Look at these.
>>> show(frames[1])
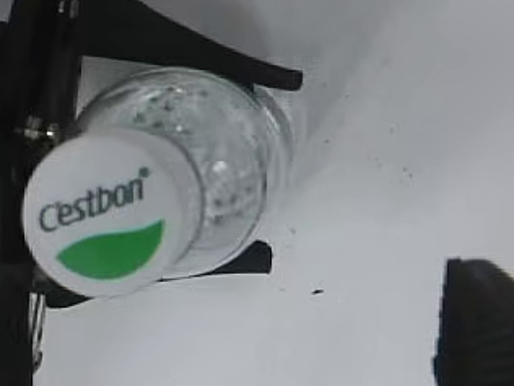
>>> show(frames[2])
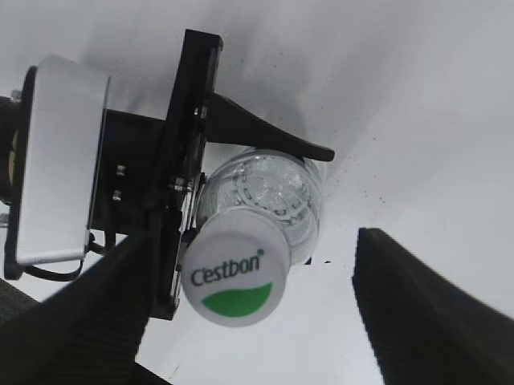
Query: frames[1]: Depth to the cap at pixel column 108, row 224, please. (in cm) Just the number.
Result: 14.9
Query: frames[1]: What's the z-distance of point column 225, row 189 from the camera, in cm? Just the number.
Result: 20.0
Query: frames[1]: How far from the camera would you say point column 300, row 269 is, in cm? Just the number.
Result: 32.6
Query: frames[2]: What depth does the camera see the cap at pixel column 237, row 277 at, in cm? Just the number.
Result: 11.5
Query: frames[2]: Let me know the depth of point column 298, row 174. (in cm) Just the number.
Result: 18.0
